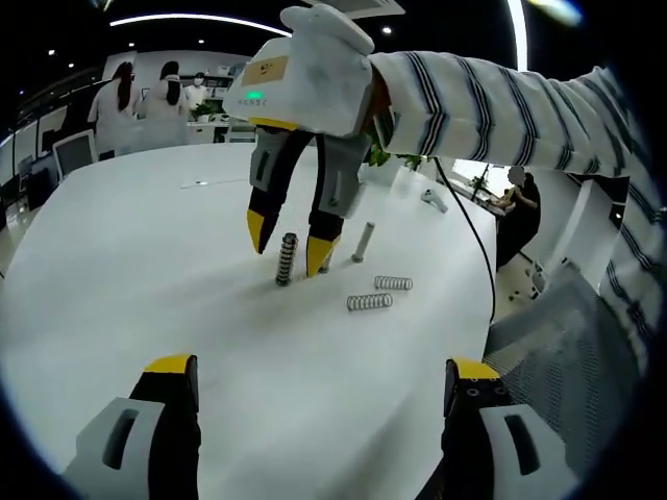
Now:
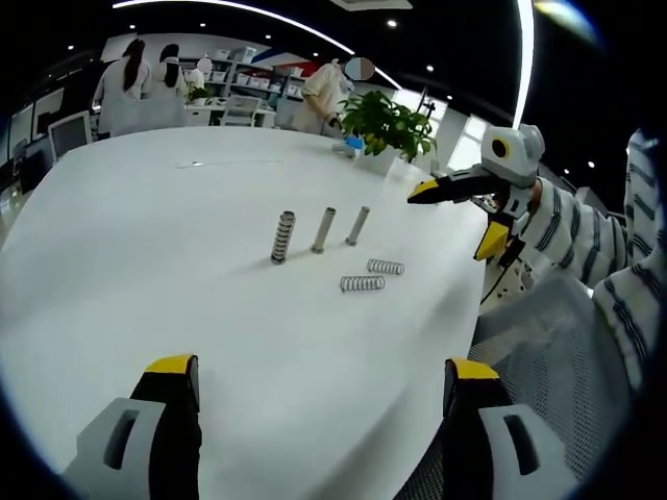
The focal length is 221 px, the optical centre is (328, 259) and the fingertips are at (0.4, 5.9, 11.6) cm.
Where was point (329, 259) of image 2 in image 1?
[335, 278]
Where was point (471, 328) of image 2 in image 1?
[483, 338]
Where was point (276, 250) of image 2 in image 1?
[280, 272]
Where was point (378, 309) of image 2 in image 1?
[385, 327]
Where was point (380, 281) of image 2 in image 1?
[388, 298]
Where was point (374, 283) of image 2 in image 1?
[382, 301]
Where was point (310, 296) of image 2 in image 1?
[315, 318]
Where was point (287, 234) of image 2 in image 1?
[290, 256]
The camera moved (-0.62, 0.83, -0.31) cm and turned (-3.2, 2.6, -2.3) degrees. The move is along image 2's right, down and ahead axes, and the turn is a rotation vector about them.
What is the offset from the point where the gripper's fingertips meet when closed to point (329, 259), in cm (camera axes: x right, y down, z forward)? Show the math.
Same point in image 1: (335, 278)
Lens distortion: small
Without the rotation = (335, 278) rotated by (3.2, -2.6, 2.3) degrees = (324, 266)
Shift in y = 266 - 259 = 7 px, too small to triangulate
Depth by eye ≈ 27.1 cm
Right of the camera = (x - centre x) * depth / focal length = (329 - 328) * 27.1 / 221 = 0.1 cm
Down from the camera = (y - centre y) * depth / focal length = (259 - 259) * 27.1 / 221 = 0.0 cm
Offset = (right, down, depth) - fingertips = (0.1, 0.0, 27.1) - (0.4, 5.9, 11.6) = (-0.3, -5.9, 15.5) cm
Between the fingers? no
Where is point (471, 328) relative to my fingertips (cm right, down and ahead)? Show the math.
Same point in image 1: (483, 338)
Lens distortion: too large to triangulate
Depth by eye ≈ 25.1 cm
Right of the camera ≈ 20.1 cm
Down from the camera ≈ 9.7 cm
Offset = (right, down, depth) - fingertips = (20.1, 9.7, 25.1) - (0.4, 5.9, 11.6) = (19.7, 3.8, 13.5) cm
Between the fingers? no
